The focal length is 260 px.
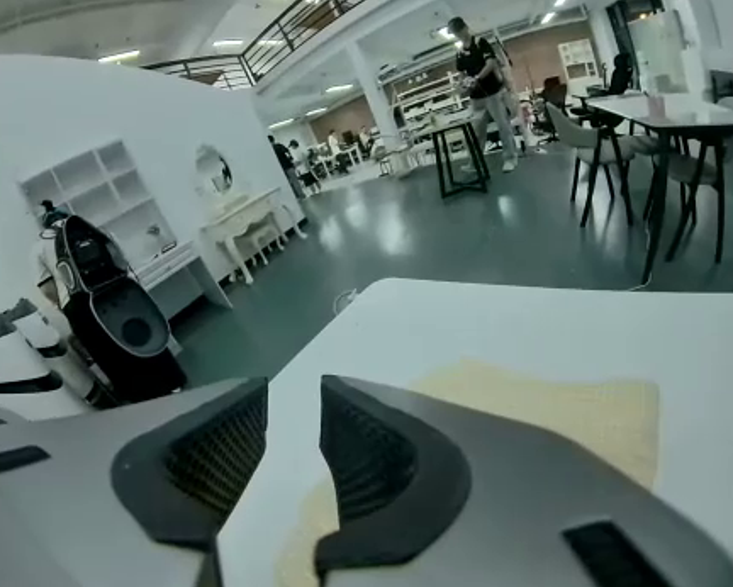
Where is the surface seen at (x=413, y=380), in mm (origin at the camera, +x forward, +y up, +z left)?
(315, -104, -57)

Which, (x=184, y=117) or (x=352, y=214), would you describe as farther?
(x=352, y=214)

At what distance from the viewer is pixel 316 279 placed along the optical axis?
2.22 metres

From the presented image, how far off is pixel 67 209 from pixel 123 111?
1159mm

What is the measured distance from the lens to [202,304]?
2.48 meters

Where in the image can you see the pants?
(555, 414)

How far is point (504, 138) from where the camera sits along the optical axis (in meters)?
2.74

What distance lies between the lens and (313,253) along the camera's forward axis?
2709mm

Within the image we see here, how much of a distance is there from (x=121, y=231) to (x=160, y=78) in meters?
1.84

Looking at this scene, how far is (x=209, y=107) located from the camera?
2195 millimetres

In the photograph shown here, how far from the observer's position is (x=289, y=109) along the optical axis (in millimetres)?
4566

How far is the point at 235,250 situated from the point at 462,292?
247.4 cm

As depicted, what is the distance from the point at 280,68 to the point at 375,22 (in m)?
2.02

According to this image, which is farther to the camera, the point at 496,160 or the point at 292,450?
the point at 496,160

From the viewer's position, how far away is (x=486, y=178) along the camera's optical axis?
2.80 metres

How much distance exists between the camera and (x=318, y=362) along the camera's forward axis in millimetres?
384

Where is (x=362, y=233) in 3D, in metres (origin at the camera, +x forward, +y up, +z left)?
(2.740, 0.643, 0.033)
